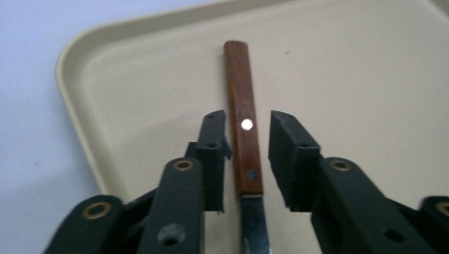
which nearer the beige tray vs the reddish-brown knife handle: The reddish-brown knife handle
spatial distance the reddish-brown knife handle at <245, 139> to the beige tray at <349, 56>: 14 cm
